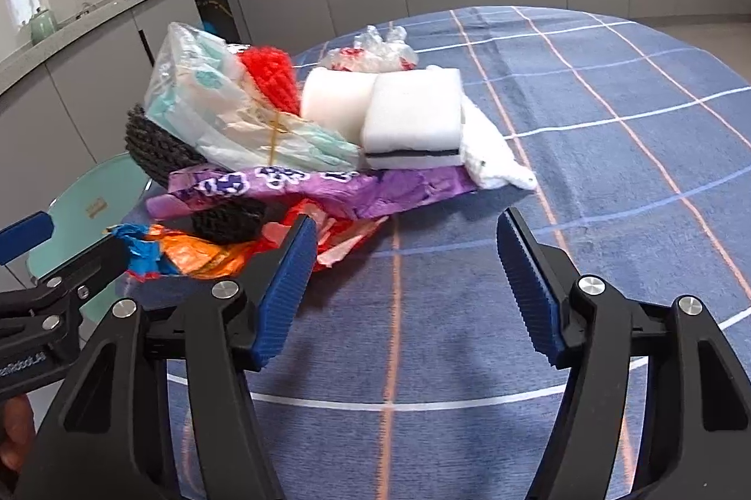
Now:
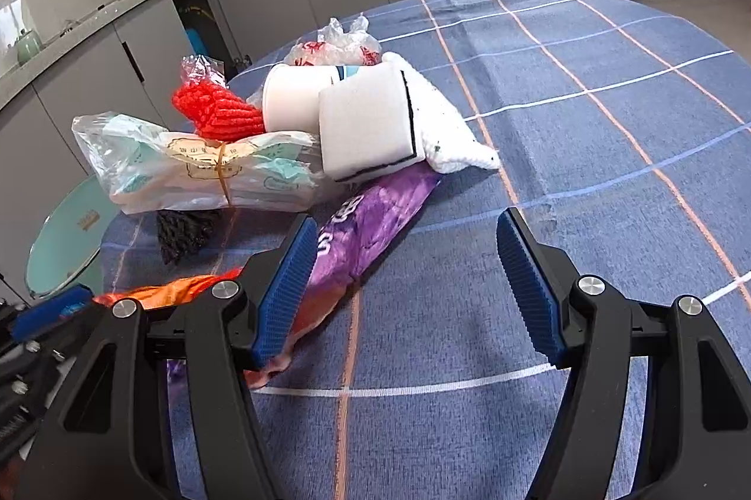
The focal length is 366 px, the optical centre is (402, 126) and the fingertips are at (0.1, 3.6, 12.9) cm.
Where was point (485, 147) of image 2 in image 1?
[523, 167]
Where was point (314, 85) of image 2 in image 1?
[355, 92]
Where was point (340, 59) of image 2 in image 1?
[379, 67]
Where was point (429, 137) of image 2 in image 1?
[473, 152]
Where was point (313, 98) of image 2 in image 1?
[354, 105]
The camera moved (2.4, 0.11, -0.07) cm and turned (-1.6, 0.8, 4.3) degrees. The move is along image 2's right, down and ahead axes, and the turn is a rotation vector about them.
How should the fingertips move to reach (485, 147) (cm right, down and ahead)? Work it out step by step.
Match in image 1: (523, 167)
Lens distortion: too large to triangulate
Depth ≈ 21.6 cm
Right of the camera = (x - centre x) × depth / focal length = (485 - 402) × 21.6 / 366 = 4.9 cm
Down from the camera = (y - centre y) × depth / focal length = (147 - 126) × 21.6 / 366 = 1.2 cm
Offset = (right, down, depth) - fingertips = (4.9, 1.2, 21.6) - (0.1, 3.6, 12.9) = (4.8, -2.4, 8.7) cm
Is that point where the fingertips would close? no
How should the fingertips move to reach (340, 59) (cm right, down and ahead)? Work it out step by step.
Match in image 1: (379, 67)
Lens distortion: small
Corrected for the turn = (379, 67) rotated by (1.6, -0.8, -4.3) degrees = (369, 59)
Shift in x = 369 - 340 = 29 px
Pixels from centre = 369 - 402 = -33 px
Depth = (focal length × move right - pixels from centre × move ahead) / shift = (366 × 2.4 - (-33) × (-0.07)) / 29 = (878.4 - 2.31) / 29 = 876.09 / 29 = 30.2 cm
Right of the camera ≈ -5.3 cm
Down from the camera ≈ -5.7 cm
Offset = (right, down, depth) - fingertips = (-5.3, -5.7, 30.2) - (0.1, 3.6, 12.9) = (-5.4, -9.3, 17.3) cm
Is that point where the fingertips would close? no
